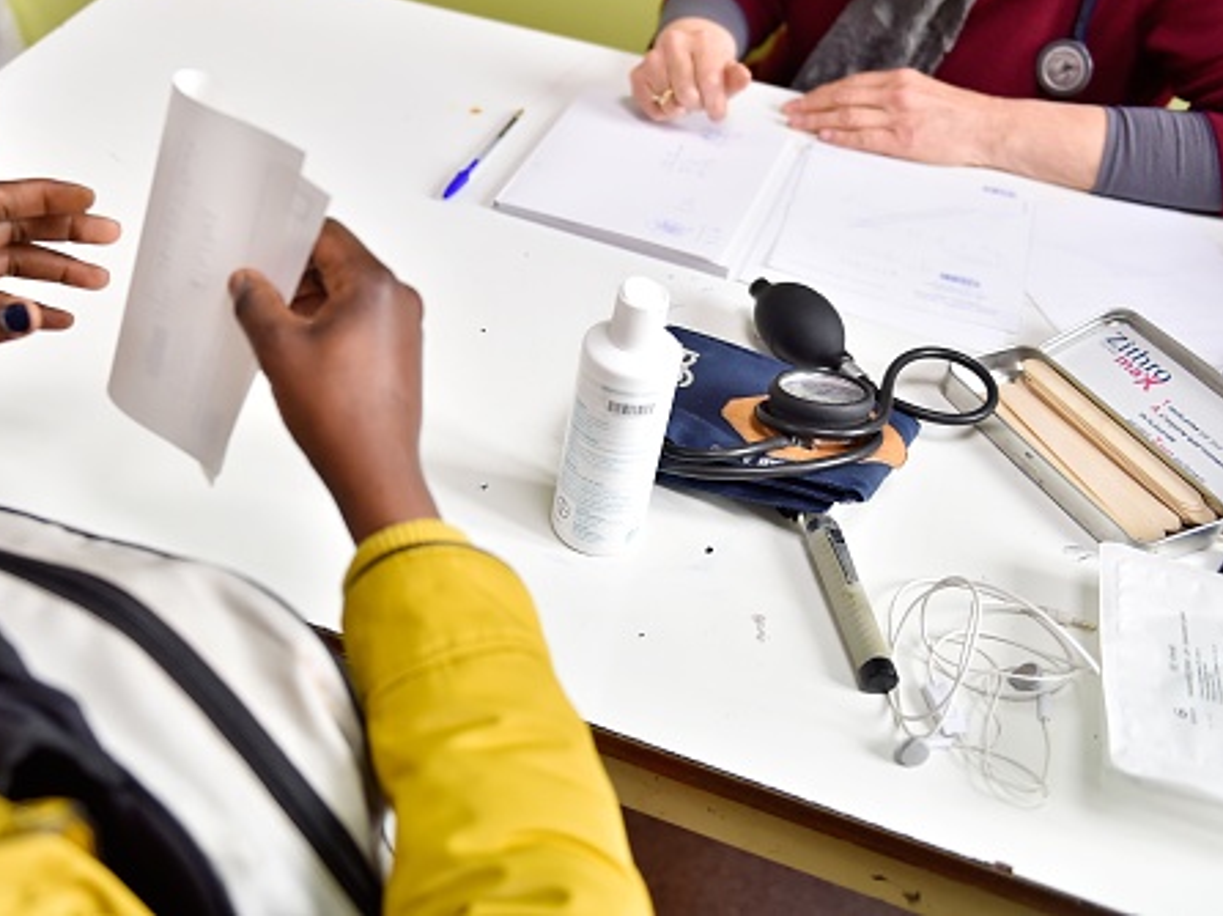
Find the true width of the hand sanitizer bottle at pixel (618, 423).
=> 4.8 cm.
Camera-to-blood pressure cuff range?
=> 111.6 cm.
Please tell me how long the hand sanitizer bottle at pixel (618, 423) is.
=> 14.4 cm.
